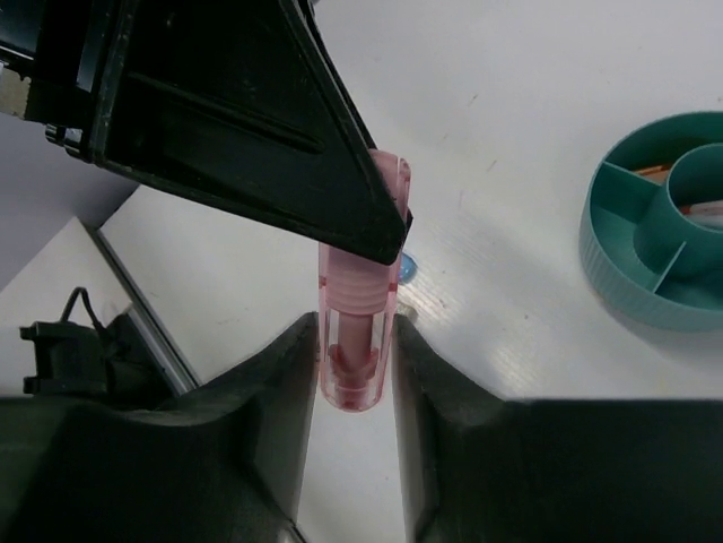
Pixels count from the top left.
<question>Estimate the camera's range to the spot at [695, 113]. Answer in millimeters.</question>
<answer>Approximately 315 millimetres</answer>
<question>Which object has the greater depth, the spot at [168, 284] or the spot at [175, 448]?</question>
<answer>The spot at [168, 284]</answer>
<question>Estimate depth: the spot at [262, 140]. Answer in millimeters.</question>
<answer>Approximately 115 millimetres</answer>
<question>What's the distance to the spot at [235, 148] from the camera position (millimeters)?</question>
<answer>Approximately 116 millimetres</answer>
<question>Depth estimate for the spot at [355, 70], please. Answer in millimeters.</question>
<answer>Approximately 559 millimetres</answer>
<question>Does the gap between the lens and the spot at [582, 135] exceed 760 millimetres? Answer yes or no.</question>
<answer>No</answer>
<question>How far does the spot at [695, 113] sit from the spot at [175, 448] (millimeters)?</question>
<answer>Approximately 391 millimetres</answer>
